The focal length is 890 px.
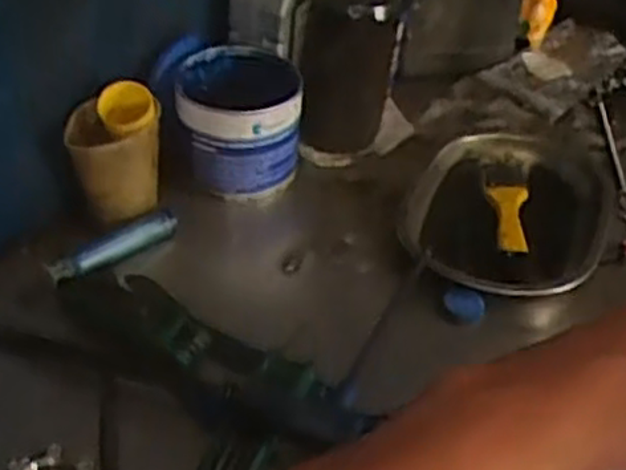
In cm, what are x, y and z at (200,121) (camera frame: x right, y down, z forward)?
(-8.7, -8.8, 68.7)

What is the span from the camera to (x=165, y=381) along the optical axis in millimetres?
566

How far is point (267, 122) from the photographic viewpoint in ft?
2.221

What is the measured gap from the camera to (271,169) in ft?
2.350

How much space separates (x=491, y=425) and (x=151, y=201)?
17.64 inches

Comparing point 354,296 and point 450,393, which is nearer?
point 450,393

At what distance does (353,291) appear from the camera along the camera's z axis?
0.668 metres

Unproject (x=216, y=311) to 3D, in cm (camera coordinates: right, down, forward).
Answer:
(-7.0, 5.5, 64.0)

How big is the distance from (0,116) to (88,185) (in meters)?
0.080

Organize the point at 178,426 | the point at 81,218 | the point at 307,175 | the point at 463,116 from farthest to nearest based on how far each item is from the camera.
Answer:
the point at 463,116, the point at 307,175, the point at 81,218, the point at 178,426

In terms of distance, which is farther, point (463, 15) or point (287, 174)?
point (463, 15)

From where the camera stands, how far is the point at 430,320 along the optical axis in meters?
0.634

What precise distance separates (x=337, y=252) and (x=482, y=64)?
34.5 cm

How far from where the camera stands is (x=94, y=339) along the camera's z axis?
0.588 metres

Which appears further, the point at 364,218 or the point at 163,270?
the point at 364,218

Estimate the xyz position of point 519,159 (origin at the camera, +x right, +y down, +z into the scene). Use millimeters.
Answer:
(184, -67, 791)

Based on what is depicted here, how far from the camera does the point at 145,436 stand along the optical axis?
1.827 feet

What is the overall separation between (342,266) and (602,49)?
1.468ft

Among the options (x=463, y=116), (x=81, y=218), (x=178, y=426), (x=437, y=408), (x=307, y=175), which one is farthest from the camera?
(x=463, y=116)

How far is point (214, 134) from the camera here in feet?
2.264

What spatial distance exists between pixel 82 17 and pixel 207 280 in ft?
0.686

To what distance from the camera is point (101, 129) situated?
2.172ft

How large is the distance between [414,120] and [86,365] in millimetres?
427
